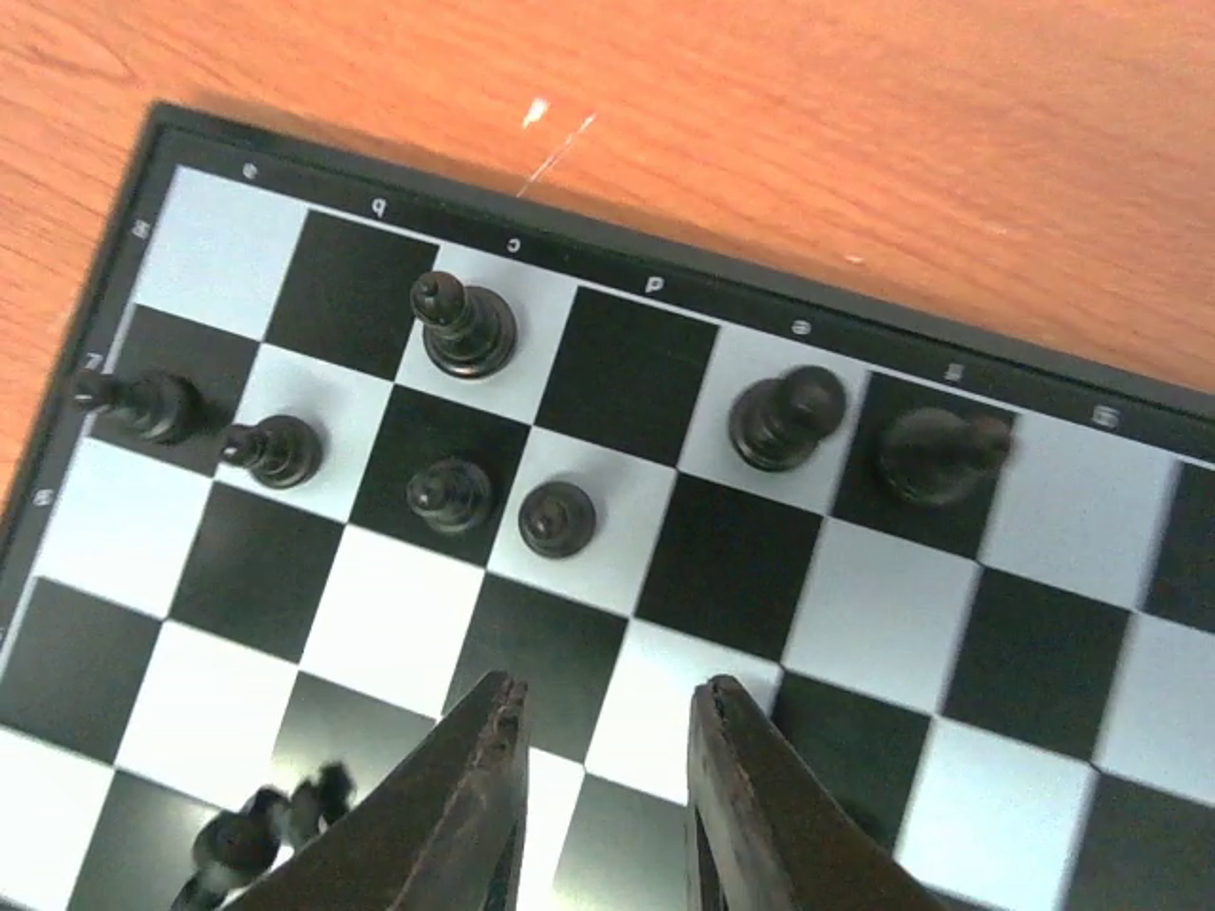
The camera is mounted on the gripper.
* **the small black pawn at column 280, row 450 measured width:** 1.4 cm
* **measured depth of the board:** 14.6 cm
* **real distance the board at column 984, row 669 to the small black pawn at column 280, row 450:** 14.7 cm
